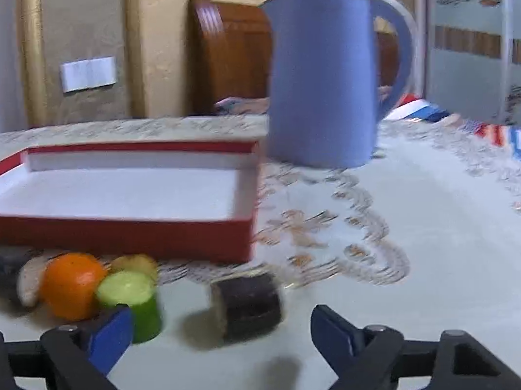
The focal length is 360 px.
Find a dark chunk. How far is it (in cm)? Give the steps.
Location: (246, 304)
Endpoints: (216, 314), (281, 296)
Span in the image = √((281 - 216)² + (314 - 296)²) = 67 px
Actual span ≈ 3.5 cm
Depth = focal length · actual span / span in the image = 360 · 3.5 / 67 = 18.8 cm
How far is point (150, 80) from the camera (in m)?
1.205
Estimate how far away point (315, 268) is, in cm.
24.6
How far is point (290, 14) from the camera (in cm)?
39.0
